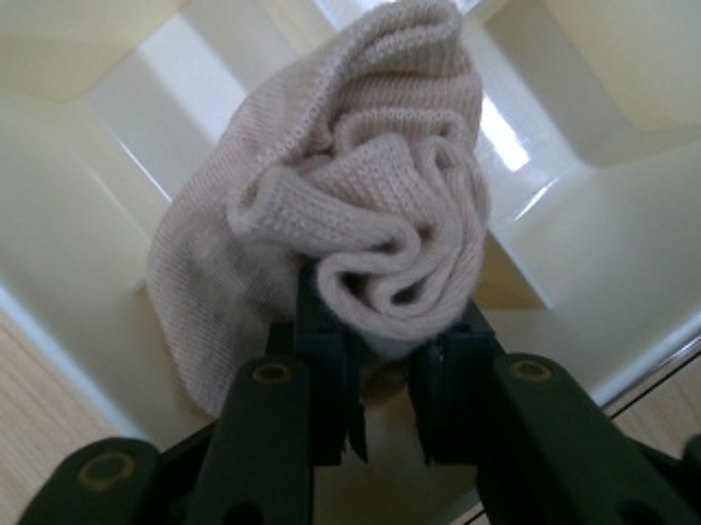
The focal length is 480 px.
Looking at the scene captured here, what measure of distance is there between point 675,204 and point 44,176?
13.3 cm

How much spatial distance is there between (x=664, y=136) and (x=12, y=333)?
0.198 meters

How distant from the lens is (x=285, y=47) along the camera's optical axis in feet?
0.440

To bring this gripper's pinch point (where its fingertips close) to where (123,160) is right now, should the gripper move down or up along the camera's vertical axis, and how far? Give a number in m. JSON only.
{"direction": "up", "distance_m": 0.036}

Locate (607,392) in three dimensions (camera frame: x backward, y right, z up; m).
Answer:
(-0.068, 0.036, -0.018)

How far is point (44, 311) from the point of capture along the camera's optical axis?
6.9 centimetres

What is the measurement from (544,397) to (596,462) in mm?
12

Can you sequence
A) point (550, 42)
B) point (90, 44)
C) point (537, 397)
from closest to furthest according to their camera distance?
point (537, 397) → point (90, 44) → point (550, 42)

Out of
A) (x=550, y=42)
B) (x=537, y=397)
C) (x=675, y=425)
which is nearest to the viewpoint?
(x=537, y=397)

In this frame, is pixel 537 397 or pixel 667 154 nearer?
pixel 537 397

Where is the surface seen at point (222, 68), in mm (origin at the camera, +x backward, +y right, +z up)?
(-134, -37, 55)

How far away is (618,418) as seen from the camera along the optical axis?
15.6 cm

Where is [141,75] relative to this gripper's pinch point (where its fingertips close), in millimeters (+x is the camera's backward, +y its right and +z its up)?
(-20, -64, 60)

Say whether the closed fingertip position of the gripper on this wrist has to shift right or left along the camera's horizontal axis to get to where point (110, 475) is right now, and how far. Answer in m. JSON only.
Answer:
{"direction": "left", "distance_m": 0.031}

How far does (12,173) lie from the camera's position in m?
0.087

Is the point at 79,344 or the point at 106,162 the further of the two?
the point at 106,162

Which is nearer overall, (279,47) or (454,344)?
(454,344)

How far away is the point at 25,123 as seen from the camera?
0.343 feet

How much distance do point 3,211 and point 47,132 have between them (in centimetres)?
4.5

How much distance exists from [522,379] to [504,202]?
0.289 ft

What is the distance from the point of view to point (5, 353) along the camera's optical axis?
14.2 centimetres

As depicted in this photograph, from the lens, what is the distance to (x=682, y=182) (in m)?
0.107

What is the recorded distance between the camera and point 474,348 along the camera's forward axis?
72 millimetres

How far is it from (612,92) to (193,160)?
0.402ft

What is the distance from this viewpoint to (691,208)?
0.317 feet

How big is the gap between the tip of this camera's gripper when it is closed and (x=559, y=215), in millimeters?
65

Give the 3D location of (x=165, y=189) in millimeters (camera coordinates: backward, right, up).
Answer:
(-137, -54, 22)
